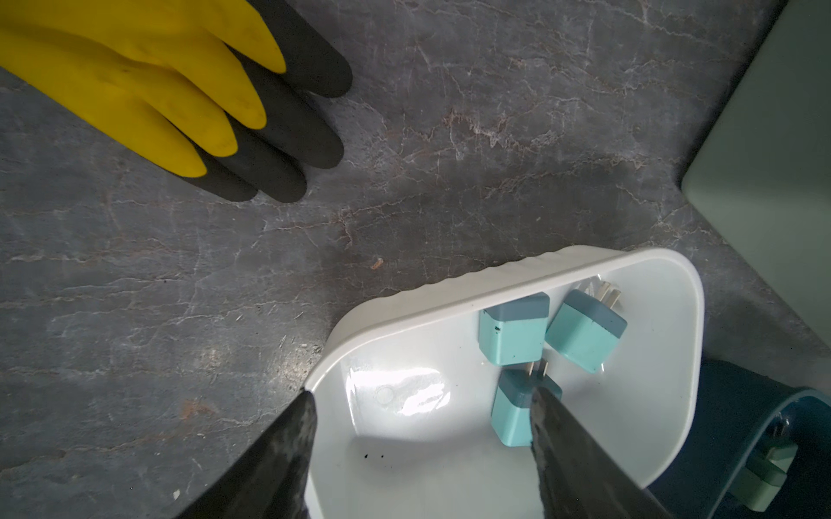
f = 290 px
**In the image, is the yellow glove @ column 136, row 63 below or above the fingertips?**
The yellow glove @ column 136, row 63 appears above the fingertips in the image.

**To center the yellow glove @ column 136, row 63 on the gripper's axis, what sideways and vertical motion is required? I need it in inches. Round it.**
Move the gripper 5 in to the left and 4 in up.

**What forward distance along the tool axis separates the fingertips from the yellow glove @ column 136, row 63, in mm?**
Around 83 mm forward.

